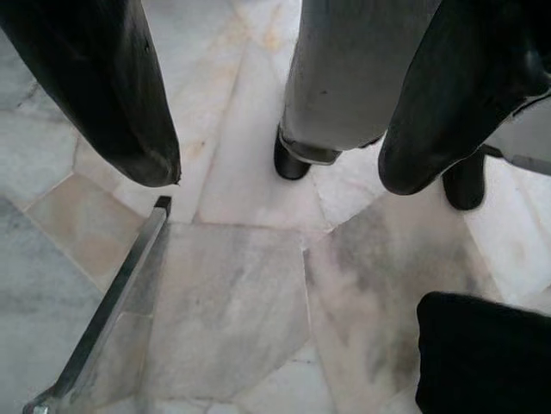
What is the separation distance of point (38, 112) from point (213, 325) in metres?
0.487

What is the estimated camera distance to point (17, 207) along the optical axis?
1.953 ft

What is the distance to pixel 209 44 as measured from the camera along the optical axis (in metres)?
0.606

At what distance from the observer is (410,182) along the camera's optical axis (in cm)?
9.6

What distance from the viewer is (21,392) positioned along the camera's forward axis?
1.935 ft

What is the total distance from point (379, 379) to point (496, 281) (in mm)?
273

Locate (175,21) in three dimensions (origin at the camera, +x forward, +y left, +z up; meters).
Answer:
(0.607, 0.177, 0.343)

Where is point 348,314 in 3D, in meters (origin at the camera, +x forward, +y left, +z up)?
(0.603, -0.131, -0.178)

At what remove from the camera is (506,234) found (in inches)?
23.88

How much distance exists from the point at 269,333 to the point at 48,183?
469 mm

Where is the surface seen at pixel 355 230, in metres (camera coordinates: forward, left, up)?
(0.606, -0.143, -0.031)

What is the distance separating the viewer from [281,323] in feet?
1.970

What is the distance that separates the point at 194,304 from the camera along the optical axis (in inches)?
23.55

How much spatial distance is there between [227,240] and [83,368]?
30.8 centimetres

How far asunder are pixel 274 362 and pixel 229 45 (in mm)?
567

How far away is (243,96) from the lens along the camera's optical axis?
1.980 ft

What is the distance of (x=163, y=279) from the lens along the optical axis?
59.7 cm

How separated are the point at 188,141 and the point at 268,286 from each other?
0.291 metres
